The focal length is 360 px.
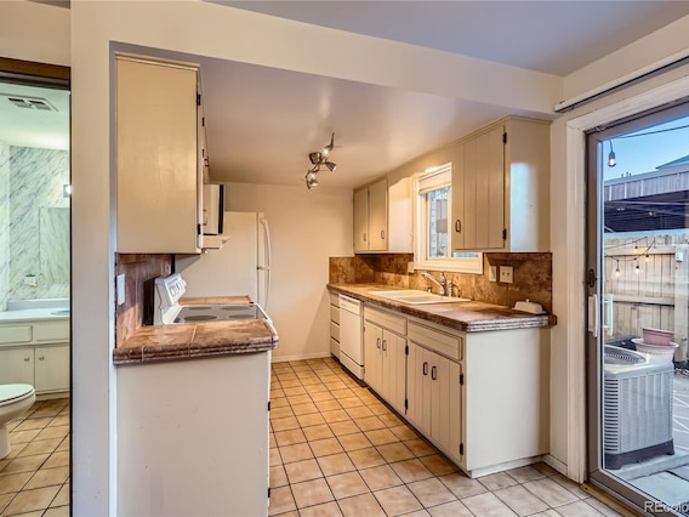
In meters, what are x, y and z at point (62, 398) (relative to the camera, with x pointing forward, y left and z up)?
(2.62, 2.13, -1.06)

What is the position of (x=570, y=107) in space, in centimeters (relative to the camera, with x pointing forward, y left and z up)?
(213, -133, 89)

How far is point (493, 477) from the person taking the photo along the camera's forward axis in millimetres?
2112

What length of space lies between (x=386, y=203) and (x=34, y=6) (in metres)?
2.87

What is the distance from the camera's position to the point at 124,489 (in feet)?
4.68

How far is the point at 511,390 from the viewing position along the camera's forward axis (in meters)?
2.18

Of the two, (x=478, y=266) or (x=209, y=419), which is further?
(x=478, y=266)

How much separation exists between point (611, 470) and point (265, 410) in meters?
1.96

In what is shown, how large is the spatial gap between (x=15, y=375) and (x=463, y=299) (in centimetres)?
347

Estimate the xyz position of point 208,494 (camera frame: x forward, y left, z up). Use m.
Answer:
(1.52, 0.59, -1.02)

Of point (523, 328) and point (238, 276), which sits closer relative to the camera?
point (523, 328)

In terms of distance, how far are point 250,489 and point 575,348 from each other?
192cm

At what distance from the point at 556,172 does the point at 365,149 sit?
1.35 meters

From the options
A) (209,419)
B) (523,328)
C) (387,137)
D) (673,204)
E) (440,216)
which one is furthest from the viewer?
(440,216)

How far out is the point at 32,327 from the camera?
2666 mm

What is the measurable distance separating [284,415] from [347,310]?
1.24 metres

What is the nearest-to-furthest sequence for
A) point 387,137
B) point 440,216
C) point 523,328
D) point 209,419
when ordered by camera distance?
point 209,419 → point 523,328 → point 387,137 → point 440,216

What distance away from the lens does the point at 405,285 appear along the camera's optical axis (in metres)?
3.86

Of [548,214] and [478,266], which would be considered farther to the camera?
[478,266]

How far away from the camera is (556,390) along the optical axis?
2224 mm

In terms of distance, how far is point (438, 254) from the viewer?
344 cm

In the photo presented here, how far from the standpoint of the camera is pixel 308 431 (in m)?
2.61

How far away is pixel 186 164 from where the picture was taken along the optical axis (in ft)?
4.94
